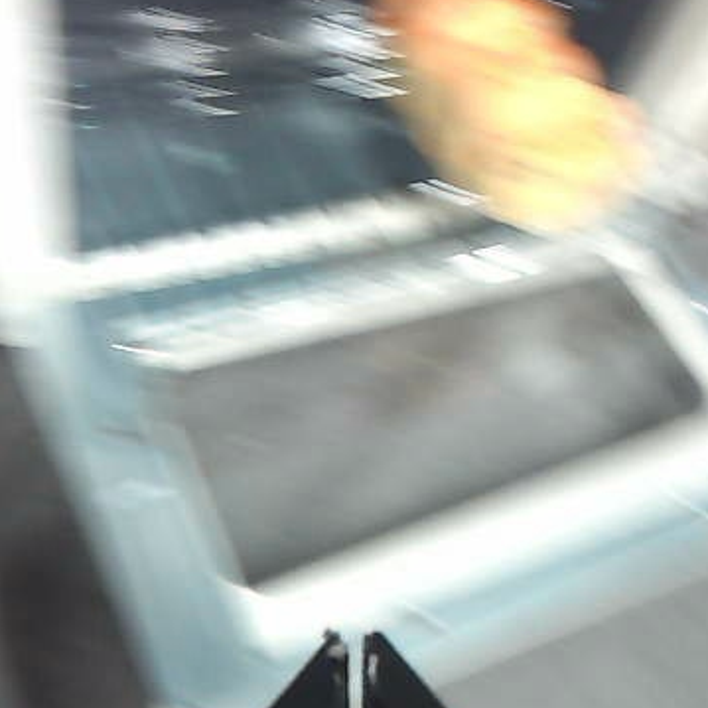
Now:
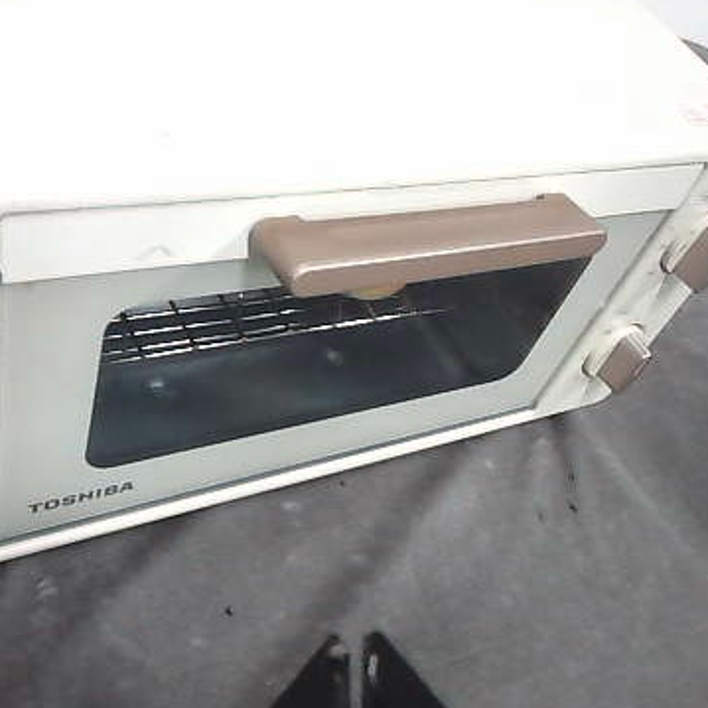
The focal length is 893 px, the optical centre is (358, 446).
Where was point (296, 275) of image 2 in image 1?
out of view
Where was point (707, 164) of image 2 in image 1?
out of view
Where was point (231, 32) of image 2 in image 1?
out of view
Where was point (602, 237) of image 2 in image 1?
out of view
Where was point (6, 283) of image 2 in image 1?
out of view
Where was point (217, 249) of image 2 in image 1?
out of view
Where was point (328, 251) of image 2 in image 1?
out of view
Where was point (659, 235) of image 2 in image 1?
out of view
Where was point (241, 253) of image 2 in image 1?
out of view
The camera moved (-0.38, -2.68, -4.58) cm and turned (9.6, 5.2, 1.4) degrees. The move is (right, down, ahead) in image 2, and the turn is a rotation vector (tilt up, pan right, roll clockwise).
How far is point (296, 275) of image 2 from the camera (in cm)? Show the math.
Same point in image 1: out of view, so can't triangulate
Depth by eye ≈ 26.4 cm
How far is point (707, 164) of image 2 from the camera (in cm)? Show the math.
Same point in image 1: out of view, so can't triangulate
Depth by eye ≈ 38.0 cm
